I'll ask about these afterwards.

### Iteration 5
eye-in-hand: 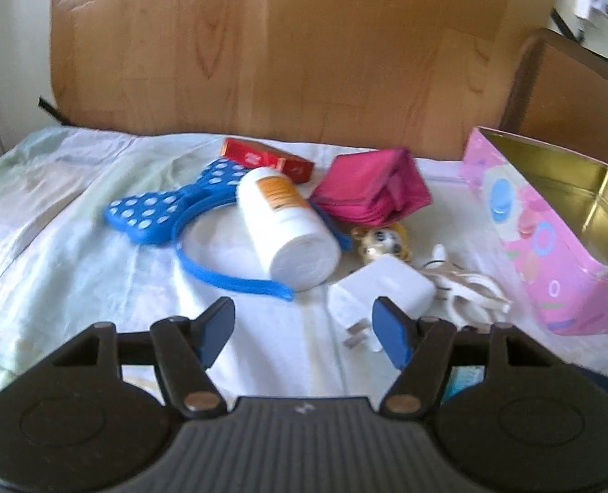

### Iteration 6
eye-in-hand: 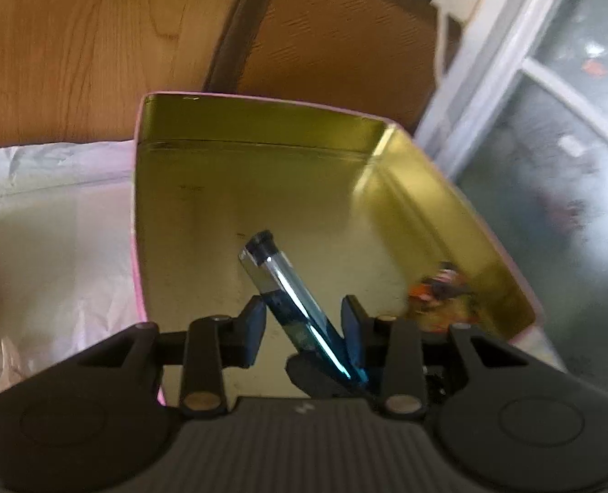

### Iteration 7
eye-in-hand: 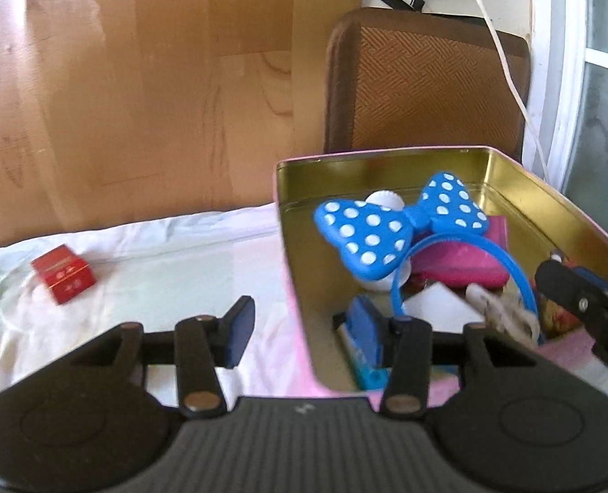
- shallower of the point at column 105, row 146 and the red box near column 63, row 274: red box near column 63, row 274
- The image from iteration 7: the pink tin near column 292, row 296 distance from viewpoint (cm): 20.8
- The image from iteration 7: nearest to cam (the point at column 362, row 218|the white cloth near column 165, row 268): point at column 362, row 218
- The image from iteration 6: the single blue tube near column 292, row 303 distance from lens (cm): 13.7
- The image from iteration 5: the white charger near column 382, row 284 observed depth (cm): 21.1
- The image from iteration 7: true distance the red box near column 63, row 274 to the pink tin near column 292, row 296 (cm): 26.0
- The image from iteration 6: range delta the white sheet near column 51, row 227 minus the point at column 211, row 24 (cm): -6.4
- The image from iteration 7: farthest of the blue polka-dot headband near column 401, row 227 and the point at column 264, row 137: point at column 264, row 137
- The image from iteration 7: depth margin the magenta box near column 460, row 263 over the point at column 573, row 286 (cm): 16.8
